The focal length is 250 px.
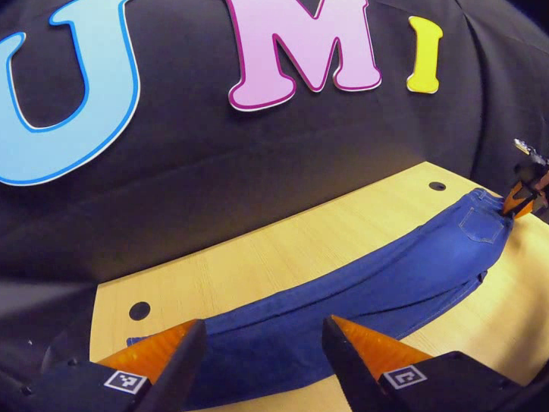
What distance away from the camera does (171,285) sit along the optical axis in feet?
1.44

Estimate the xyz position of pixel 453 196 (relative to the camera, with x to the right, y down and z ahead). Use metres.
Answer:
(0.498, -0.033, 0.539)

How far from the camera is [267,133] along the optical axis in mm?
373

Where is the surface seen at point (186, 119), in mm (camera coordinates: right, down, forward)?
(-117, -135, 296)

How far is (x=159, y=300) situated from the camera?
406mm

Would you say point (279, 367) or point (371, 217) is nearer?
point (279, 367)

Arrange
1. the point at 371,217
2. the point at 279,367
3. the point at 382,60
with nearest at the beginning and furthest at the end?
the point at 279,367 < the point at 382,60 < the point at 371,217

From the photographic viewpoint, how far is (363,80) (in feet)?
1.26

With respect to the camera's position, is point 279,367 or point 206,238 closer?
point 279,367

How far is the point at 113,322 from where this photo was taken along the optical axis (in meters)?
0.35

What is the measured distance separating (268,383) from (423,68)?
79.2 centimetres

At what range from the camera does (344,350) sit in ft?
0.32

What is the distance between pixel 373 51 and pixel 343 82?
0.11m

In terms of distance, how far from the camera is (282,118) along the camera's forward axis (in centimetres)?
36.7

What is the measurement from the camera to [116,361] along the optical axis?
6.9cm

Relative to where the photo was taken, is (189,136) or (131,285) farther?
(131,285)

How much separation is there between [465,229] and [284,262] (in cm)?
41.6

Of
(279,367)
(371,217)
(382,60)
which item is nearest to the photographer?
(279,367)

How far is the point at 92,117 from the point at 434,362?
0.38 m

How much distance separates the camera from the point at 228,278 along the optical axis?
1.452 feet

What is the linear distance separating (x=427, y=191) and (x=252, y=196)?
1.589 feet

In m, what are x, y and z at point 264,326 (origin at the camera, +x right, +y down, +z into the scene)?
(-0.014, 0.212, 0.334)

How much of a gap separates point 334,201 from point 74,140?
563 mm
